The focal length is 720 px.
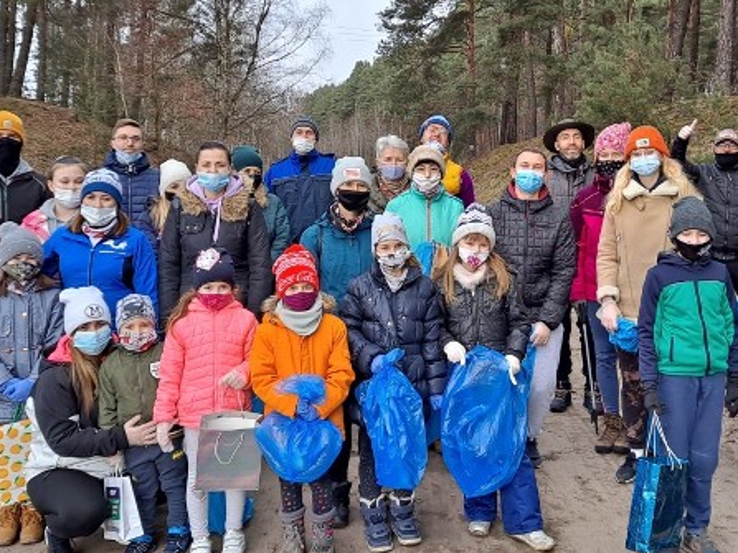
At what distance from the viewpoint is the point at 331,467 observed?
400 cm

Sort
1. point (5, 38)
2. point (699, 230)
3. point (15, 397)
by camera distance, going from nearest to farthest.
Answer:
1. point (699, 230)
2. point (15, 397)
3. point (5, 38)

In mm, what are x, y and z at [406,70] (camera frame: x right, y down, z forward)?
(1412, -7443, 25400)

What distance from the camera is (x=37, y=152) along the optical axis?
19.3 metres

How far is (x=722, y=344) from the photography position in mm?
3621

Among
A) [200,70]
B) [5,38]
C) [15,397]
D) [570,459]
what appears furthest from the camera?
[5,38]

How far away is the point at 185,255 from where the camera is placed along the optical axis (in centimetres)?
487

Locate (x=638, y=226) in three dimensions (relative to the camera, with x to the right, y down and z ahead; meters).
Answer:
(1.78, -0.33, 4.56)

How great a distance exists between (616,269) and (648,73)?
699 centimetres

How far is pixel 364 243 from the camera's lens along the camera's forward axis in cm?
492

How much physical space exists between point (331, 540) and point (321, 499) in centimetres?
24

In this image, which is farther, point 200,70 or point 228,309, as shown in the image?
point 200,70

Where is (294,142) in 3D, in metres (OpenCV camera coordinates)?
(-0.59, -1.11, 6.00)

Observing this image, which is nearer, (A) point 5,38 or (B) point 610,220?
(B) point 610,220

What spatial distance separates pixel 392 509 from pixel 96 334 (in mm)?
1863

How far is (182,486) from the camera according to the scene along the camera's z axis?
422 centimetres

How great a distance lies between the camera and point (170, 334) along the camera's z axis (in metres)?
4.12

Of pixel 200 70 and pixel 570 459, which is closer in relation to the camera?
pixel 570 459

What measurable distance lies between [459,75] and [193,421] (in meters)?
24.1

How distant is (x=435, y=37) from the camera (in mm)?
24873

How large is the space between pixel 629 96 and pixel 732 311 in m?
7.48

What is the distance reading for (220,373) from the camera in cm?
412

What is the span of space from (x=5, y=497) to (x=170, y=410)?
1148mm
